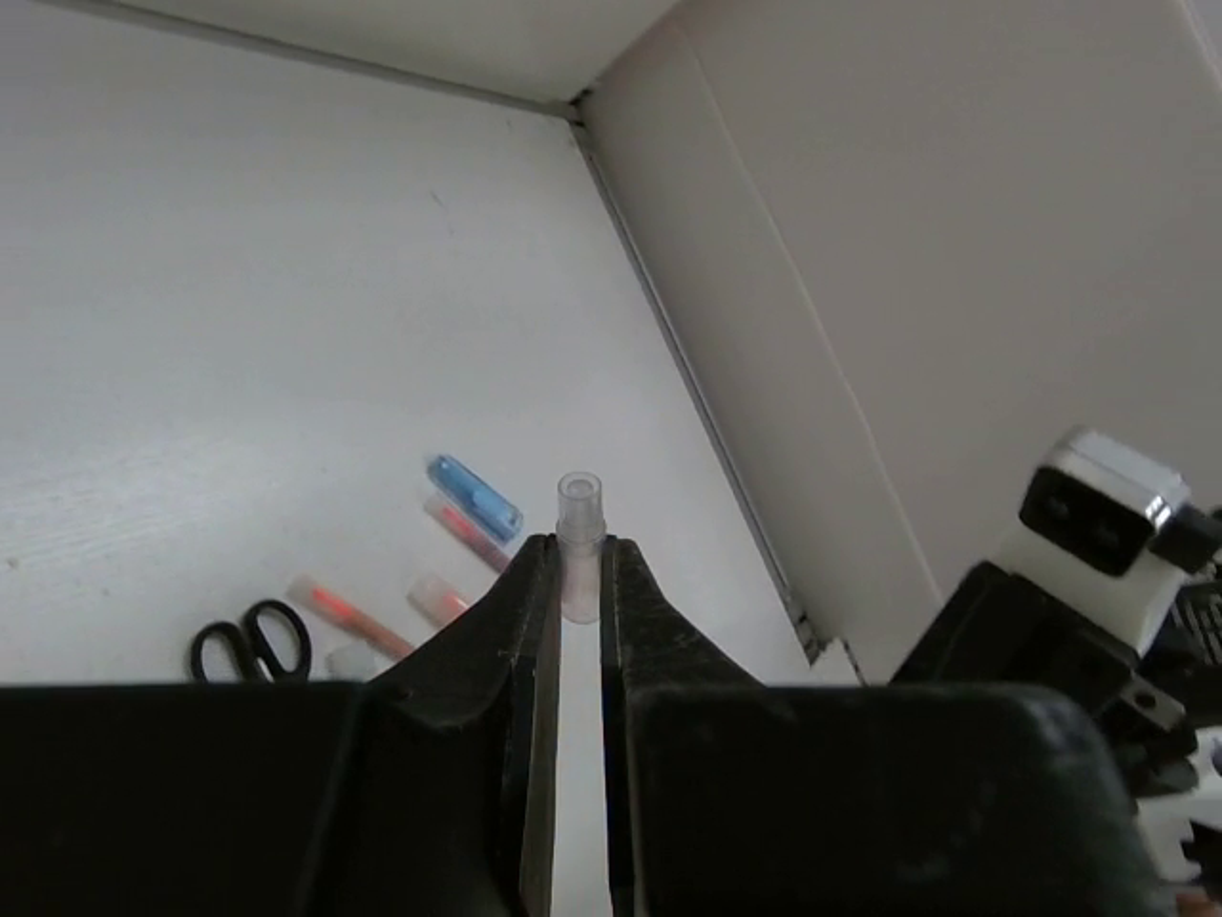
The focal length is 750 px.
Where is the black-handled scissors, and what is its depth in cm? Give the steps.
Pixel: (243, 639)
Edge pixels: (193, 640), (310, 640)
Size in the image = 310 - 193 = 117 px
Physical size ≈ 6.2 cm
Depth = focal length * physical size / size in the image = 750 * 6.2 / 117 = 39.7 cm
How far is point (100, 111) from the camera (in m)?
0.462
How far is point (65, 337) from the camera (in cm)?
40.4
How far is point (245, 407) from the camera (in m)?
0.465
